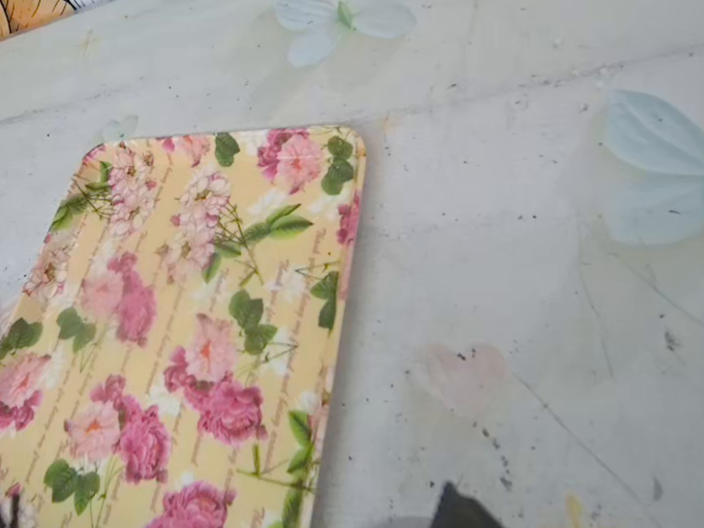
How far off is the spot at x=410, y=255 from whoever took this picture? Roughly 306 millimeters.
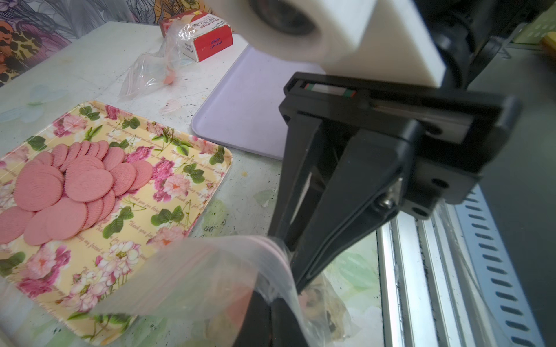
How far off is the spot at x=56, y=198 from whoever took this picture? Roughly 238 millimeters.
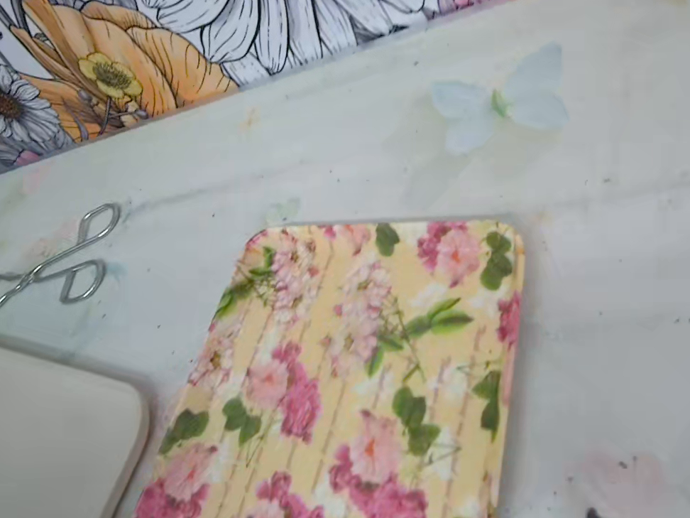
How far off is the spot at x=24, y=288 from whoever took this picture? Roughly 536 millimeters.
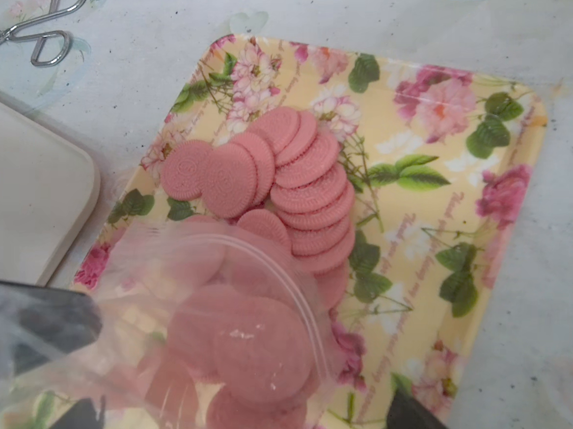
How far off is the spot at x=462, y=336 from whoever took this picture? Roughly 155 millimeters.
